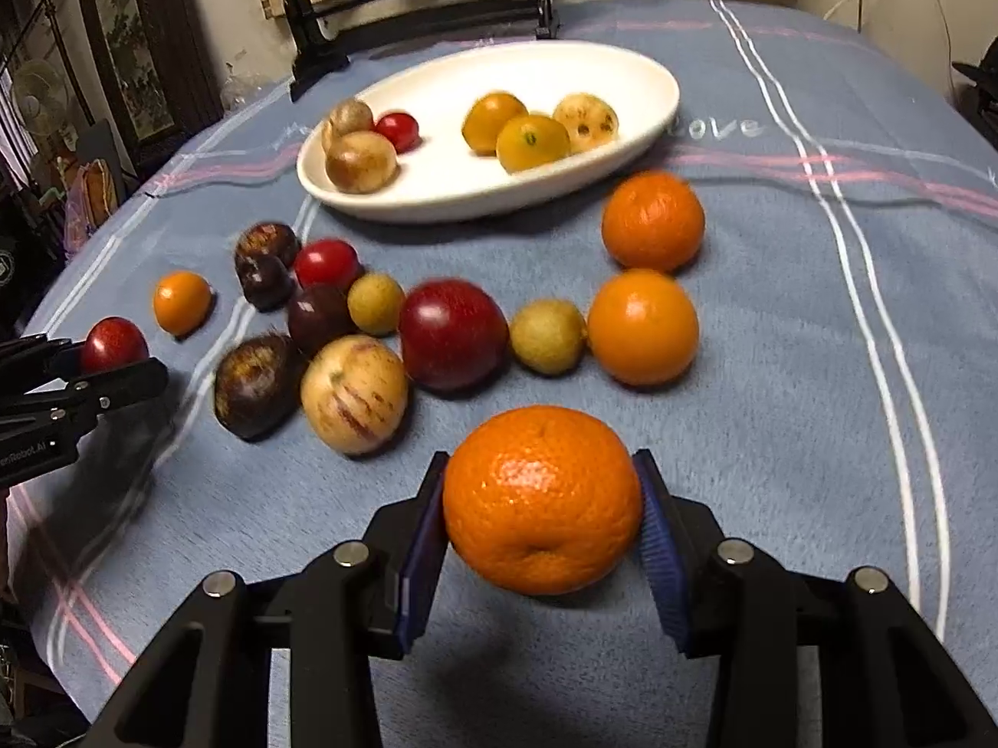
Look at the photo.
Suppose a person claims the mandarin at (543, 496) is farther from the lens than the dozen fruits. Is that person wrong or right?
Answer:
wrong
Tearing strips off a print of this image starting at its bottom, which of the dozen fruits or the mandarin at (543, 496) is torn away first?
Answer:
the mandarin
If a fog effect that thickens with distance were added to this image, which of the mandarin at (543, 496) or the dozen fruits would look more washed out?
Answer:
the dozen fruits
